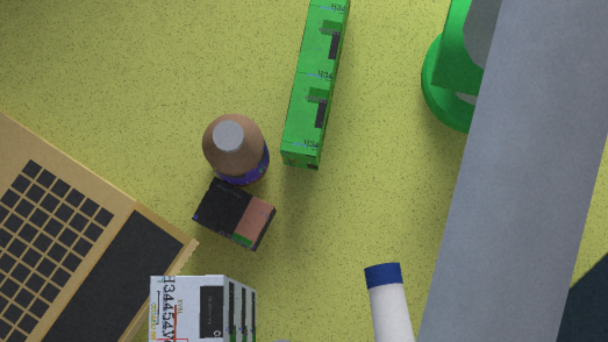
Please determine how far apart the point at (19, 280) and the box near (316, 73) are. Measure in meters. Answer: 0.383
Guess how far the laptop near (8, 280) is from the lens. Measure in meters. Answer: 1.058
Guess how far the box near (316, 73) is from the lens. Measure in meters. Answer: 1.003
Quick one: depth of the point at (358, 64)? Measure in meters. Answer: 1.096
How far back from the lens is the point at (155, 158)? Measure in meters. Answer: 1.087
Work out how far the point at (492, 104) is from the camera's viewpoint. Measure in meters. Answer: 0.507
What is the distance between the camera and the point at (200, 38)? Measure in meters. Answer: 1.107
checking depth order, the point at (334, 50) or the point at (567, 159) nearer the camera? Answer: point at (567, 159)
